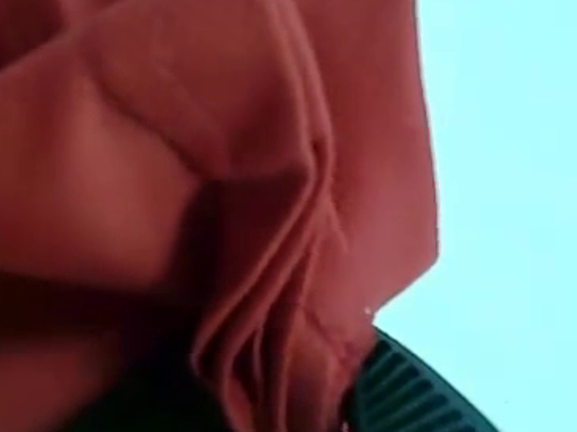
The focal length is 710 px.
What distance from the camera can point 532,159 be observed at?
0.162m

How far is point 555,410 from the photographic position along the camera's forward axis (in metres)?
0.155

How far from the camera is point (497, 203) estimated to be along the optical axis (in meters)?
0.157

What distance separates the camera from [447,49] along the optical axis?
0.521 feet

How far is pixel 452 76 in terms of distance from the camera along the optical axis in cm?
15.8

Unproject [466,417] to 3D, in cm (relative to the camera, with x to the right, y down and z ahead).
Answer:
(2.5, 2.8, 9.8)

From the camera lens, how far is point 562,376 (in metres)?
0.156

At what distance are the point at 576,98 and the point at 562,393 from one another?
0.070 m

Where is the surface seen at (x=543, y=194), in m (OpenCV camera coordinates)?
(0.059, -0.005, 0.161)

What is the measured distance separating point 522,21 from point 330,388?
0.346ft

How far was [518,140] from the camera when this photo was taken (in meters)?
0.161

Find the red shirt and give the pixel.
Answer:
(38, 165)

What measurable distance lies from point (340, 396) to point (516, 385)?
0.200 feet

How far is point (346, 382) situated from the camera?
4.34 inches
